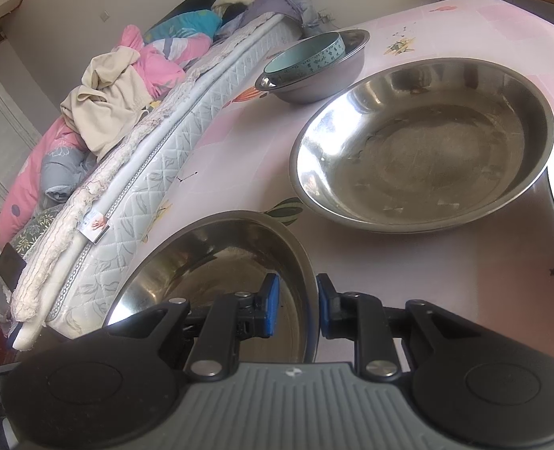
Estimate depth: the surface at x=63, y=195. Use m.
0.866 meters
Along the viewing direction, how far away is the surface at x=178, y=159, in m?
0.766 meters
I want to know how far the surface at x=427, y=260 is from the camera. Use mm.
150 millimeters
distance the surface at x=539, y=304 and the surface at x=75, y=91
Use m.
1.278 meters
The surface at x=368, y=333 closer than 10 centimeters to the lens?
yes
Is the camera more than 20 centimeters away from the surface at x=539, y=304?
no
